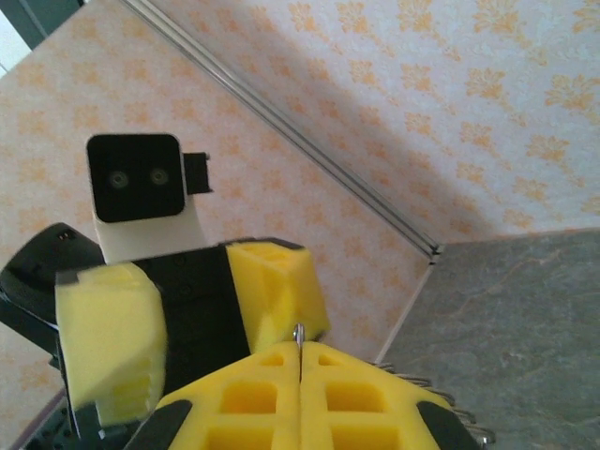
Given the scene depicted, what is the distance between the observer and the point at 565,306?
1.626ft

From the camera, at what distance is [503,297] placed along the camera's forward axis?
1.951ft

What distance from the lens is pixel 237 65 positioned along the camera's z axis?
30.07 inches

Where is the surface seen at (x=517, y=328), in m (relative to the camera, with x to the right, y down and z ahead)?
(0.314, 0.157, 0.535)

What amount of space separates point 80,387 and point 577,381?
51.9cm

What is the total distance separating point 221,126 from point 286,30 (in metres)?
0.274

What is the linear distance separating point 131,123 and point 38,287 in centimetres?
61.4

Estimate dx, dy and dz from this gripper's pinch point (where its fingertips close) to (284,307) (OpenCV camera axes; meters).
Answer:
(-0.007, -0.007, 0.028)

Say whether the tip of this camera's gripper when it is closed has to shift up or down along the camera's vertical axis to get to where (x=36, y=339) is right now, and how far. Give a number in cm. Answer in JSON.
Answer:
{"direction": "down", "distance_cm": 4.0}

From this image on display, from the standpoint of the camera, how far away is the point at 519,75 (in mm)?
424

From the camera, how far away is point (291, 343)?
8.7 cm

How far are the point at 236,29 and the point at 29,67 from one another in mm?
409

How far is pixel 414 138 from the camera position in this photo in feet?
2.061

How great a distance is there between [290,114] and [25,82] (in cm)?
51.5

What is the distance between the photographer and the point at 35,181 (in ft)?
2.236

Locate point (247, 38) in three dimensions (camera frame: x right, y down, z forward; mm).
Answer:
(-104, -337, 670)

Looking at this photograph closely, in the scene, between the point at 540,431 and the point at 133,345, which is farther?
the point at 540,431

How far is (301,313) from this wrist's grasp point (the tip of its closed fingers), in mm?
24

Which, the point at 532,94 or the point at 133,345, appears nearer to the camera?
the point at 133,345

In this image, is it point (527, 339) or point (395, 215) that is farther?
point (395, 215)

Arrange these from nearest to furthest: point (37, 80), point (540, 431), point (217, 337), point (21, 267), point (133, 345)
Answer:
point (133, 345) → point (217, 337) → point (21, 267) → point (540, 431) → point (37, 80)

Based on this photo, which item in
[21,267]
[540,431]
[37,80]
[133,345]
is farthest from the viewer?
[37,80]

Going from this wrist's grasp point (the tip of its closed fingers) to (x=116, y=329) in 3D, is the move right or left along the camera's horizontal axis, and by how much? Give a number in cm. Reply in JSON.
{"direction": "left", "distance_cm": 5.1}

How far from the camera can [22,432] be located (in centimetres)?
63.5

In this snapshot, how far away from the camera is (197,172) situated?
0.626 ft

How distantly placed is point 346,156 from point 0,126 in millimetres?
673

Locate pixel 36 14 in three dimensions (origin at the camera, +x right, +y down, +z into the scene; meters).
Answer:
(-1.671, -1.295, 2.272)
